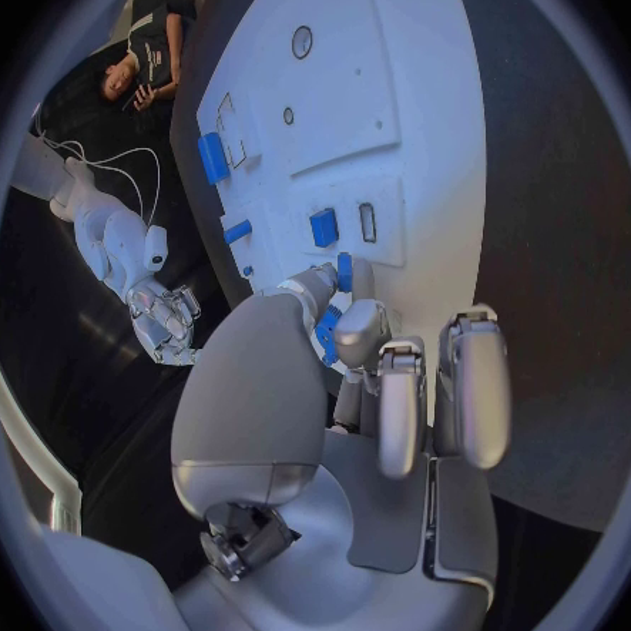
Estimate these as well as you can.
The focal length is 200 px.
Query: Which has the lower depth value, the spot at pixel column 326, row 177 or the spot at pixel column 190, row 269?
Result: The spot at pixel column 326, row 177 is nearer the lens.
Query: Tell me how much more distant the spot at pixel column 302, row 221 is than the spot at pixel column 437, row 181.
Result: Estimated 99 mm.
Query: From this vantage point, how far off is the spot at pixel column 385, row 184?
Result: Maybe 117 mm.
Query: How far back from the lens is the spot at pixel column 319, row 211?
Result: Roughly 158 mm.
Query: Guess how far the spot at pixel column 430, row 376 is from the lens.
Result: It's roughly 170 mm from the lens.
